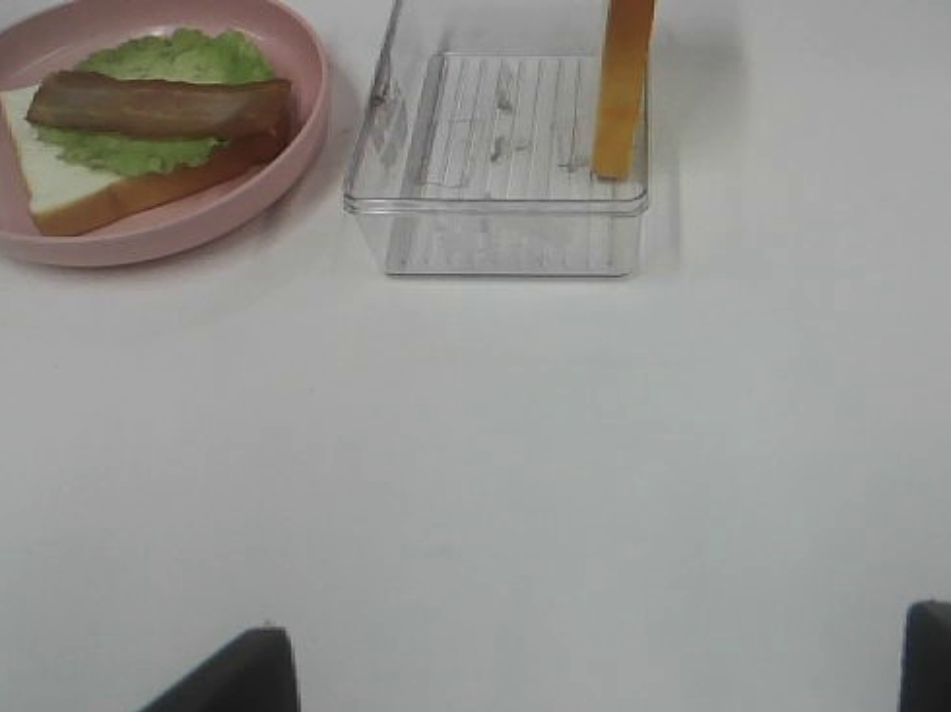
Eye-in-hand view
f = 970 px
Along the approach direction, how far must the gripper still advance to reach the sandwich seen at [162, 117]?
0.387 m.

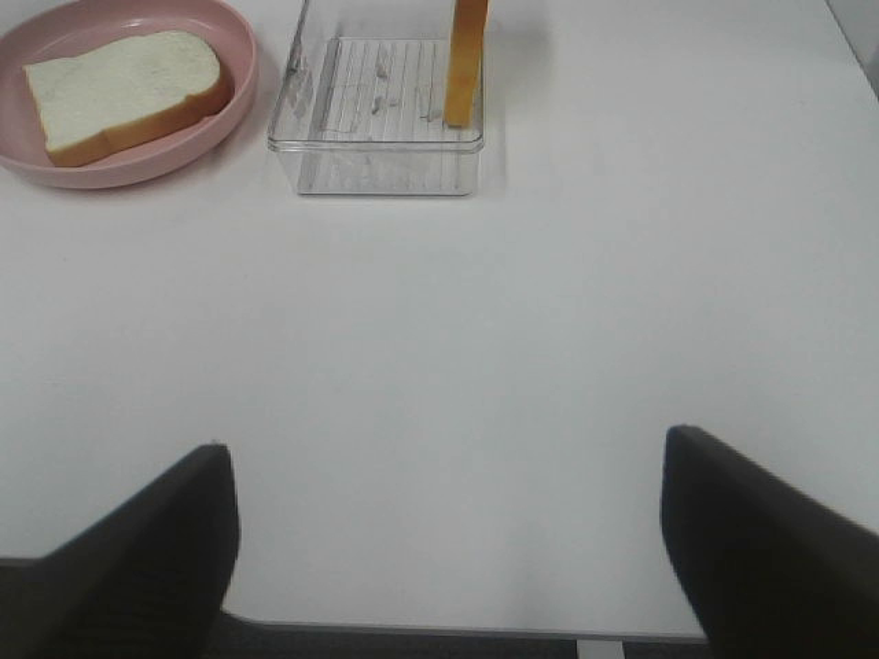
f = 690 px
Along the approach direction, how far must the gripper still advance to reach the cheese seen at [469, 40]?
0.354 m.

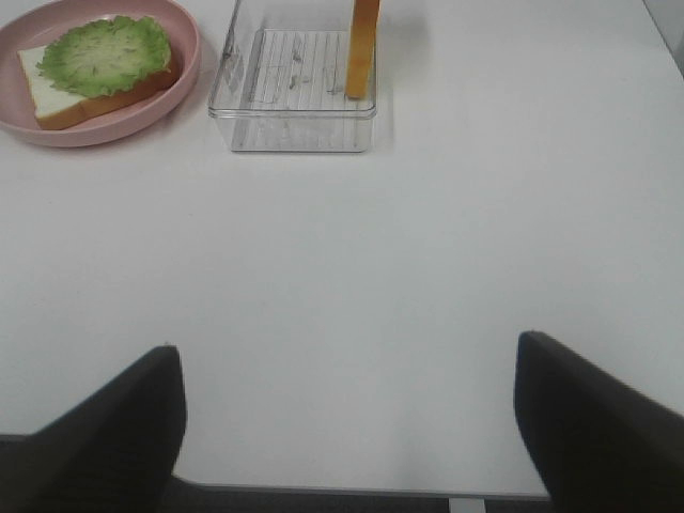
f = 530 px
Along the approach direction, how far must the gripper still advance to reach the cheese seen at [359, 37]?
0.358 m.

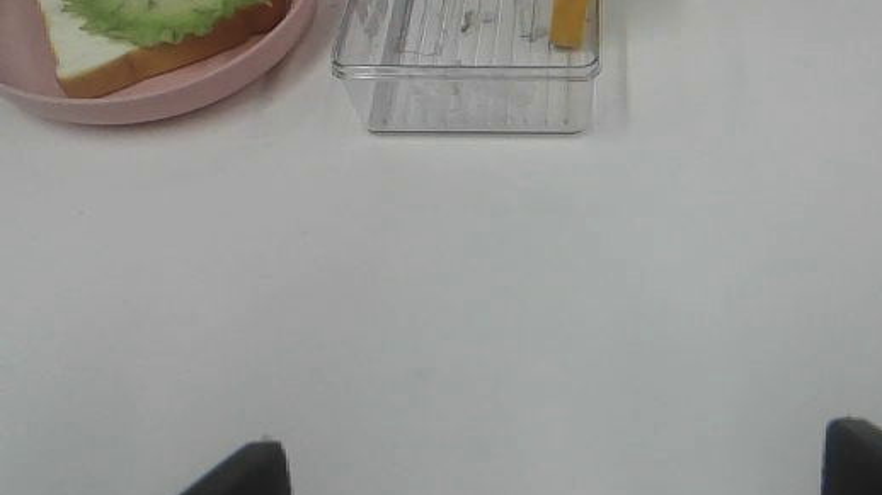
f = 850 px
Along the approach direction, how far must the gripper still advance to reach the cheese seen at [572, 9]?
0.376 m.

